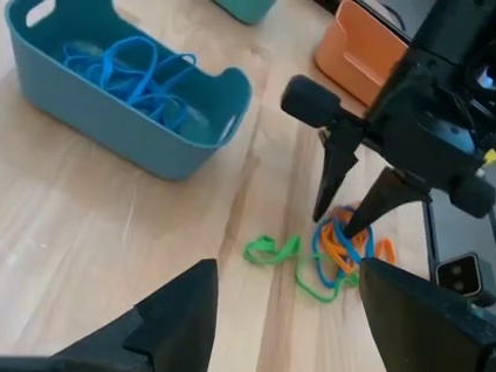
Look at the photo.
the teal basket seen at (83, 21) distance (gripper tips): 28.3cm
